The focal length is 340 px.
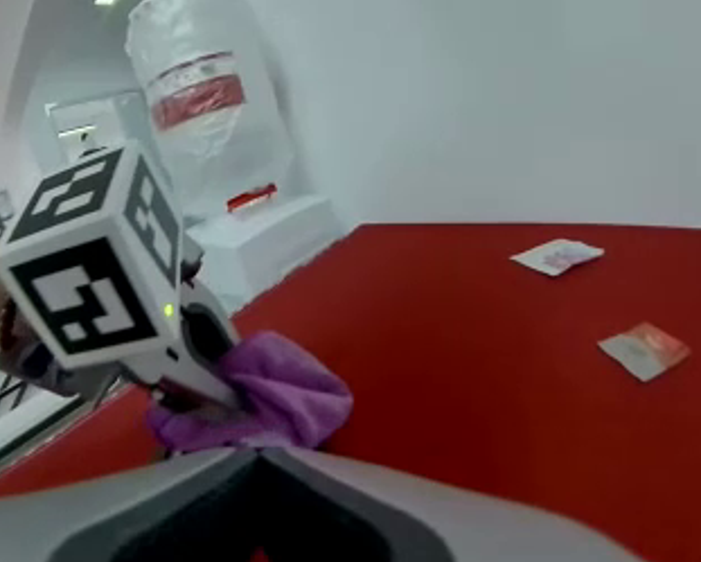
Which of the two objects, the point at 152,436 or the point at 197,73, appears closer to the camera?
the point at 152,436

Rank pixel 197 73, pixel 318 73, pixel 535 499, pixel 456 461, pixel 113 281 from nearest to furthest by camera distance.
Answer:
1. pixel 113 281
2. pixel 535 499
3. pixel 456 461
4. pixel 197 73
5. pixel 318 73

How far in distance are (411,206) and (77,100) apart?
4.849 metres

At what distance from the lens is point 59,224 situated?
3.81 inches

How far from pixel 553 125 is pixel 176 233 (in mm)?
587

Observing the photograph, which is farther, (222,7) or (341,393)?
(222,7)

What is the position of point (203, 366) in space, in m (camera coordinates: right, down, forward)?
(-0.090, 0.055, 0.196)

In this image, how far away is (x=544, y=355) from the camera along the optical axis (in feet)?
1.009

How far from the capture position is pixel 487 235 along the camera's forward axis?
1.906 ft

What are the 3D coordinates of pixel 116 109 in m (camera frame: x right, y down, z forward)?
(-3.128, -2.471, 3.677)

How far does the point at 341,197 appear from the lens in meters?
0.771

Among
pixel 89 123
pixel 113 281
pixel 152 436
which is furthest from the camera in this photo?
pixel 89 123

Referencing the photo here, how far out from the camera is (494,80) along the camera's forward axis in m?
0.519

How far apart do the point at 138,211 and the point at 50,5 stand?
2.386 meters

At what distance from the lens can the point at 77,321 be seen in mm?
113

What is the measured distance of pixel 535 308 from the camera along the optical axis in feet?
1.232

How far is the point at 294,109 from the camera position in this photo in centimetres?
72.1

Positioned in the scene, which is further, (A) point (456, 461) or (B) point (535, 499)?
(A) point (456, 461)

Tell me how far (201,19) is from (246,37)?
3.71 inches

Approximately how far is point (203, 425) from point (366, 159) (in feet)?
2.017

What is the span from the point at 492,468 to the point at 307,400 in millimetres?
135

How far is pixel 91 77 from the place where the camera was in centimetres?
303.5

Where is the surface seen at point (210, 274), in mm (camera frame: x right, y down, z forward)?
(-266, -13, 616)
